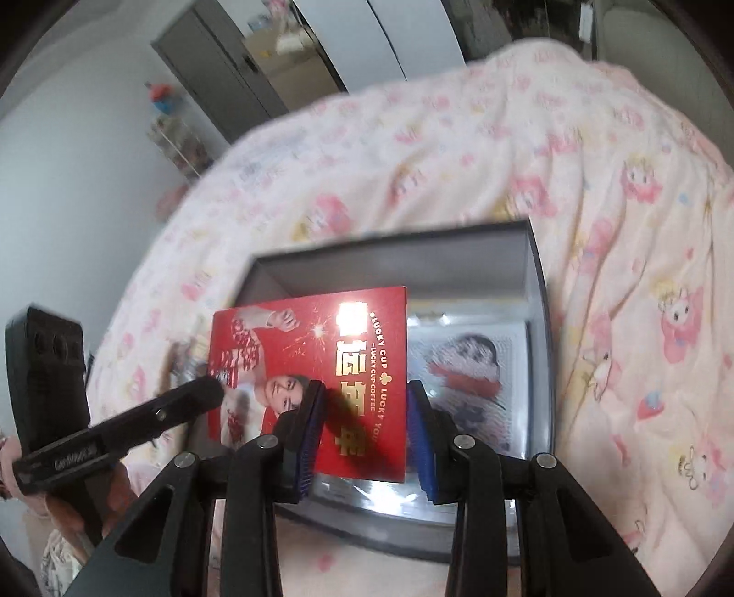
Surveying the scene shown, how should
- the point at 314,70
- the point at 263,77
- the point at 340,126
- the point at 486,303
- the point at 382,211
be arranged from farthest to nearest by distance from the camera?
the point at 263,77
the point at 314,70
the point at 340,126
the point at 382,211
the point at 486,303

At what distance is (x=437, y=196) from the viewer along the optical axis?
13.69 inches

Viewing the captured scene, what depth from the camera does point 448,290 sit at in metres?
0.28

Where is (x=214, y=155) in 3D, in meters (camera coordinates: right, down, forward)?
(-1.299, -1.364, 1.946)

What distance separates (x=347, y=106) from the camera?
0.79 meters

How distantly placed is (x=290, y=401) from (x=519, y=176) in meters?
0.39

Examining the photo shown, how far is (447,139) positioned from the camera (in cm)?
44.9

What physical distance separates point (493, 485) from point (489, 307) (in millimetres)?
208

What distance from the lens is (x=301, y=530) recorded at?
185mm

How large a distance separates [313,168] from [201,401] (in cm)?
64.0

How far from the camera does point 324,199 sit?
1.392 ft

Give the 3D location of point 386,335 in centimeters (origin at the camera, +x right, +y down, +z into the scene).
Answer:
(1.1, 1.0, 13.0)

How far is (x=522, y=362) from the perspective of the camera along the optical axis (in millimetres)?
200

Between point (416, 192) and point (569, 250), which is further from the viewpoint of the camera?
point (416, 192)

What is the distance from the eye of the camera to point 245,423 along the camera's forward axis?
0.15 meters

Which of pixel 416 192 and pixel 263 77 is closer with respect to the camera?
pixel 416 192

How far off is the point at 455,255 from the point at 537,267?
3.24 inches

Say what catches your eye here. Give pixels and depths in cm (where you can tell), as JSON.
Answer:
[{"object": "grey box", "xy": [537, 322]}, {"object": "red card", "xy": [317, 368], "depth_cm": 13.7}]
